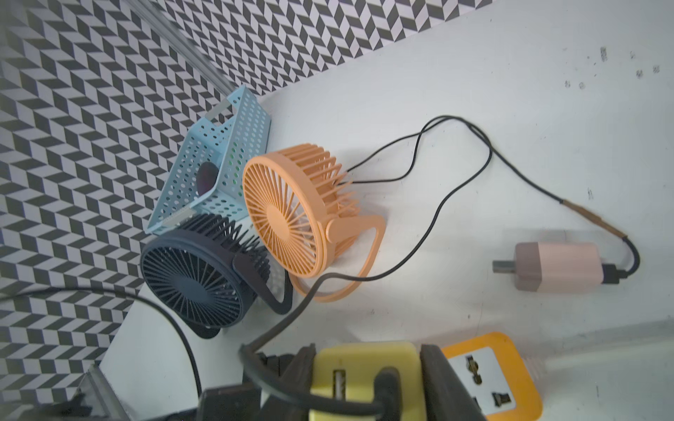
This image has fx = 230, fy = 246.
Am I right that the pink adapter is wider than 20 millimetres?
yep

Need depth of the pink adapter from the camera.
approximately 162 millimetres

